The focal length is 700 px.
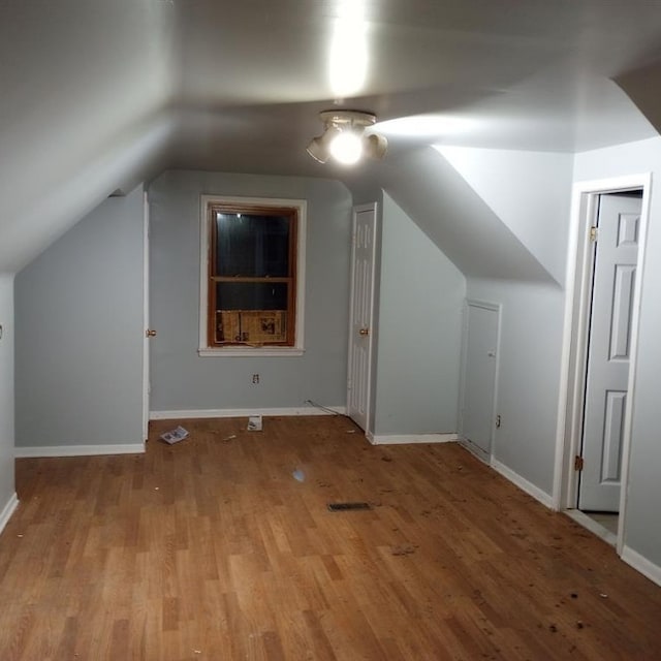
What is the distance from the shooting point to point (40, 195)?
275 cm

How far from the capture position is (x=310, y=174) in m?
5.88

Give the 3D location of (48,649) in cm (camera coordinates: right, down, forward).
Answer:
(-109, 123, 273)

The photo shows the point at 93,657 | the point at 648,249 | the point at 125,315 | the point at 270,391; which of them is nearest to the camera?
the point at 93,657

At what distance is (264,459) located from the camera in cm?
523

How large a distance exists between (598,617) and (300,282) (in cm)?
393

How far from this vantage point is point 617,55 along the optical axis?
2.11 m

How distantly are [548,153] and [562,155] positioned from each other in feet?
0.25

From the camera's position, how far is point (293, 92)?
2.73 m

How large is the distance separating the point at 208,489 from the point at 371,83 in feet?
9.68

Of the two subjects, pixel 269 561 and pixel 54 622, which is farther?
pixel 269 561

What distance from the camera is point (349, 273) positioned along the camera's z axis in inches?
252

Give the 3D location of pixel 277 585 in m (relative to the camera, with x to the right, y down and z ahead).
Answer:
(-0.25, 1.19, 3.30)

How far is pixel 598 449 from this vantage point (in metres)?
4.26

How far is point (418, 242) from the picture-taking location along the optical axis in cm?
549

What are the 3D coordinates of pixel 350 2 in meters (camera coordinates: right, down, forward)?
(0.05, -0.78, 1.68)

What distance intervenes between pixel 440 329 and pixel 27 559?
3407 mm

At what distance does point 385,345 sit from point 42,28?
439 centimetres

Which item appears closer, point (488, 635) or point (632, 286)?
point (488, 635)

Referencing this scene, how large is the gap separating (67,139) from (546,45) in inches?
59.2

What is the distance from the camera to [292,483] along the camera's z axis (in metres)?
4.71

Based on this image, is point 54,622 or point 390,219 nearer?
point 54,622

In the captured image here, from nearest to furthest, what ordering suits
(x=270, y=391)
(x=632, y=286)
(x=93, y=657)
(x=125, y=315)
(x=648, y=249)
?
(x=93, y=657)
(x=648, y=249)
(x=632, y=286)
(x=125, y=315)
(x=270, y=391)
